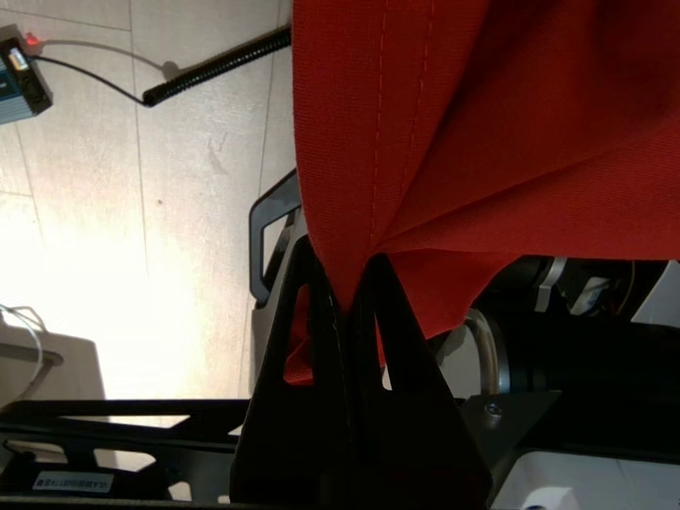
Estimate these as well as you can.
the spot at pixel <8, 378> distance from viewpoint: 111 cm.
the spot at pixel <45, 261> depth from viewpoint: 90 cm.
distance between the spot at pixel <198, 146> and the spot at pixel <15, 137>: 33 cm.
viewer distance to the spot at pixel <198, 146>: 74 cm.
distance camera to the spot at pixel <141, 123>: 72 cm.
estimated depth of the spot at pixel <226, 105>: 70 cm.
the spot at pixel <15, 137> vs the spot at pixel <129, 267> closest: The spot at pixel <15, 137>.
